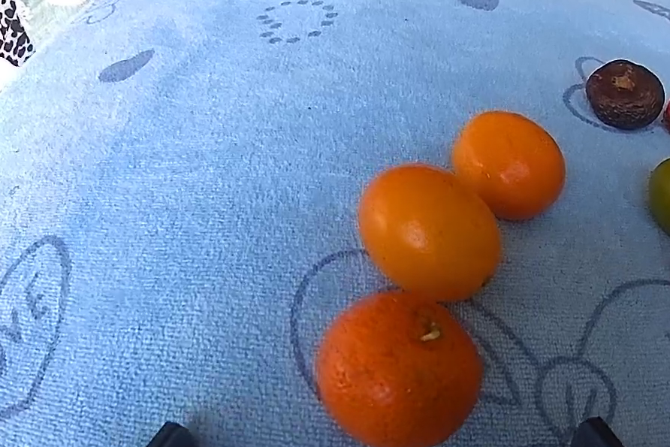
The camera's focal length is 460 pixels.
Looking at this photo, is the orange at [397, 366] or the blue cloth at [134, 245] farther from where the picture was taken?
The blue cloth.
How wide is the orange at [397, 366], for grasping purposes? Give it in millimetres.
38 mm.
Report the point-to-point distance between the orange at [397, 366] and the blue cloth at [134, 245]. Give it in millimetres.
107 mm.
